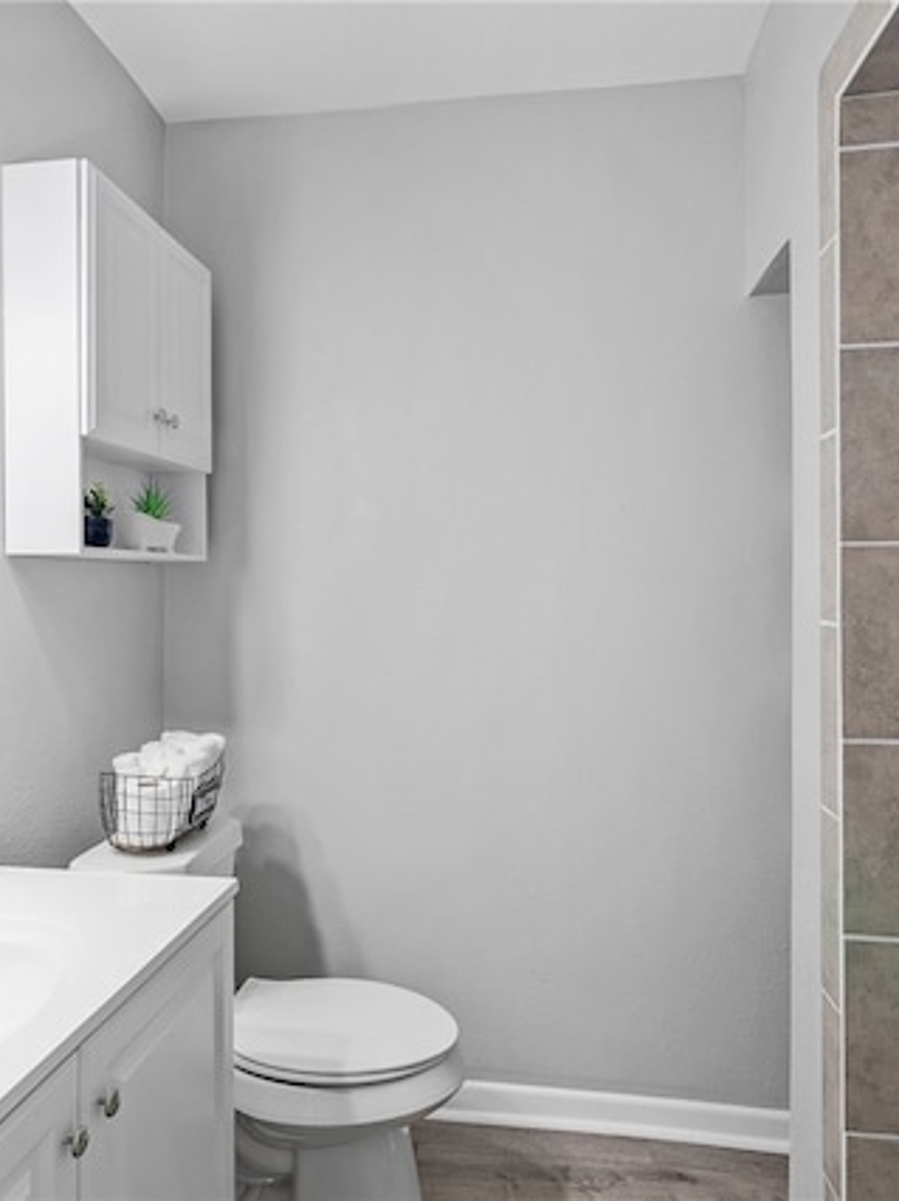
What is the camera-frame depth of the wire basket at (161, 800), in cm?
184.3
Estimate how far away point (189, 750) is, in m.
1.959
